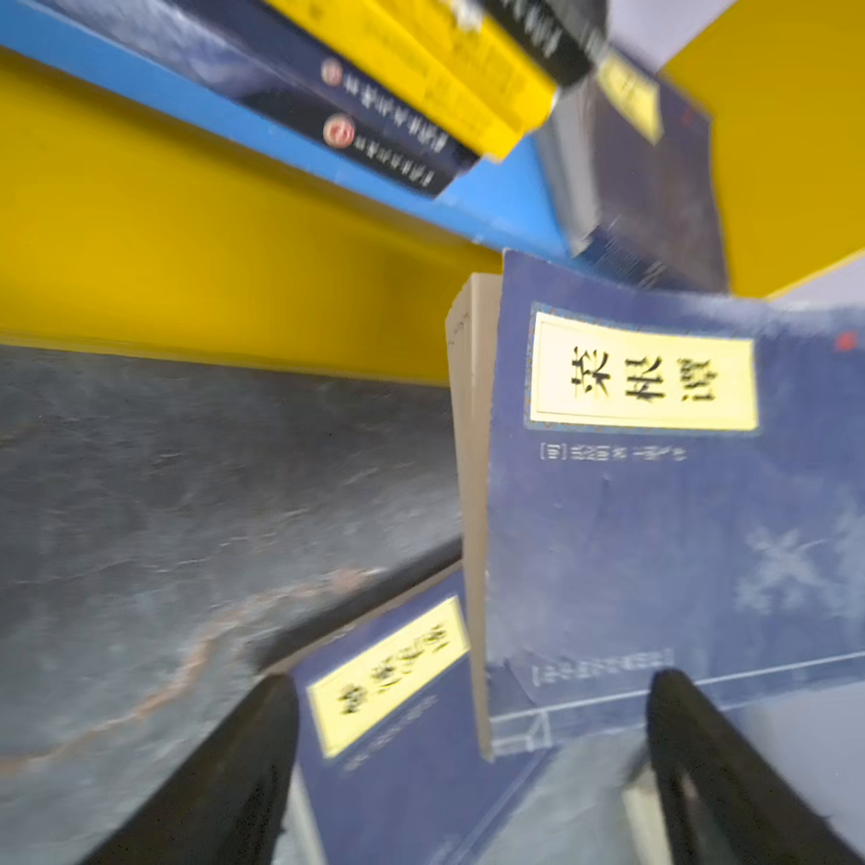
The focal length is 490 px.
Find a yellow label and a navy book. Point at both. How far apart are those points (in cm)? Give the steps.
Yellow label: at (379, 680), depth ≈ 23.9 cm
Navy book: at (692, 445), depth ≈ 16.7 cm
Gap in the image plane ≈ 16.3 cm
Depth gap = 23.9 − 16.7 = 7.2 cm
Total distance = √(gap in the image plane² + depth gap²) = √(16.3² + 7.2²) = 17.8 cm
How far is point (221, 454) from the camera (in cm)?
23.3
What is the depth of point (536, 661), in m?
0.14
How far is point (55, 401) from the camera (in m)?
0.20
